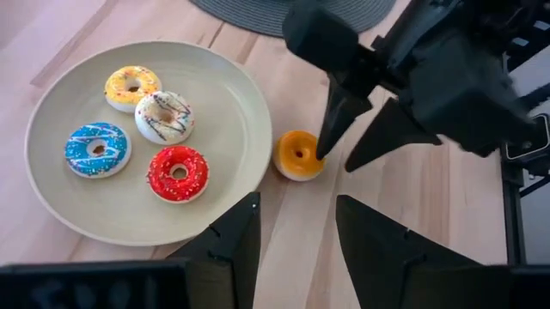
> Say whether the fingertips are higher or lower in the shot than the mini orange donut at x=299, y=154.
lower
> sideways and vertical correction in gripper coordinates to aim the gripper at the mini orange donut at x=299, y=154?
1.0 cm to the right; 3.1 cm down
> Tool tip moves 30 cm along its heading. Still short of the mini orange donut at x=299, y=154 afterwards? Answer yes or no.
no
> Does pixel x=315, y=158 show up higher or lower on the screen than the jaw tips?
higher
